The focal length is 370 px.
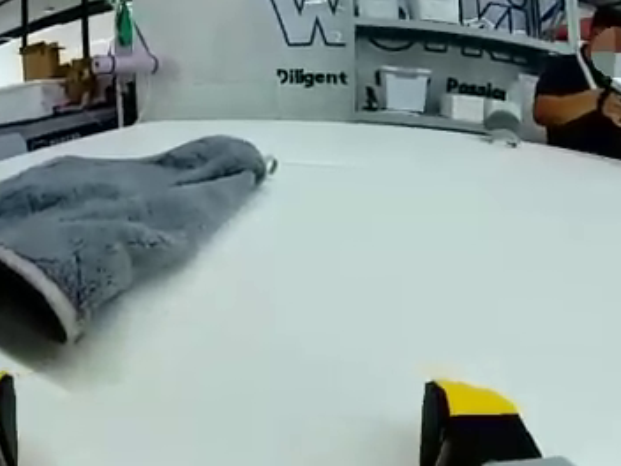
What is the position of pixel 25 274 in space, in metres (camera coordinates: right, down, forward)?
(-0.118, 0.020, 0.122)

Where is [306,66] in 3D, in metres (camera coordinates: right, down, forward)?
(0.012, -1.353, 2.824)

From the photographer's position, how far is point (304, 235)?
281 millimetres

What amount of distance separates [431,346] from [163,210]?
0.196 m

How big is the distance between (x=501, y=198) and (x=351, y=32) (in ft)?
6.742

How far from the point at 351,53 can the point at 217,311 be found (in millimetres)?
2295

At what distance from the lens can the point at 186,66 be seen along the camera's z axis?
8.871 ft

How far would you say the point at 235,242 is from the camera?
26.4 cm

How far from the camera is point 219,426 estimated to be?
11.7cm

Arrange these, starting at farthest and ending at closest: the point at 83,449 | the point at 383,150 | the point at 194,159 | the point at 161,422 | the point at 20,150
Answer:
the point at 20,150, the point at 383,150, the point at 194,159, the point at 161,422, the point at 83,449

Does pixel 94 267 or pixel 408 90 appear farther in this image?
pixel 408 90

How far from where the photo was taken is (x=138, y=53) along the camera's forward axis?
7.425 feet

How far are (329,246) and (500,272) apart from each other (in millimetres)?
125

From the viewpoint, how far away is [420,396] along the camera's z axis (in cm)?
13.6

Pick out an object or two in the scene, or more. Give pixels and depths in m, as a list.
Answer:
- shelving [447, 52]: 2.717 m

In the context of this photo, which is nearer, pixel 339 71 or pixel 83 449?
pixel 83 449

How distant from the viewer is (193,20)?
255.6cm

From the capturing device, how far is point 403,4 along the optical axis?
2.157 m
